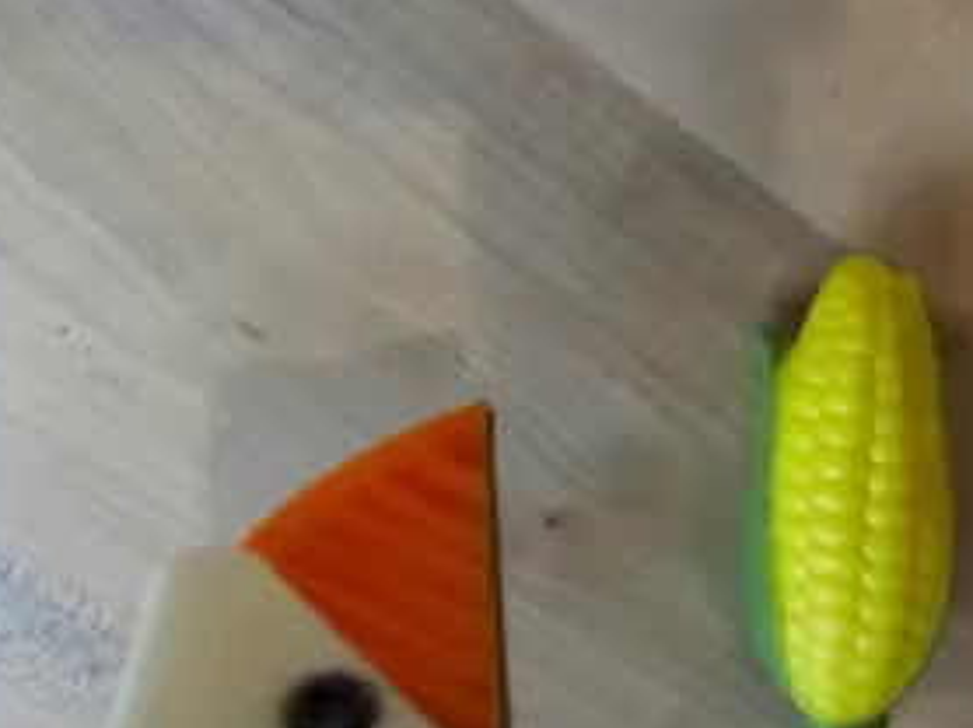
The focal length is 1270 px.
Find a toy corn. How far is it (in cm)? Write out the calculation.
Position in the image: (848, 547)
Edge pixels: (750, 512), (950, 512)
Apparent size = 950 - 750 = 200 px
Actual size ~ 3.5 cm
Distance = focal length * actual size / apparent size = 1270 * 3.5 / 200 = 22.2 cm
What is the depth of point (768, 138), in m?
0.239
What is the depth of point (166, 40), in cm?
22.6
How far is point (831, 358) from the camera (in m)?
0.225
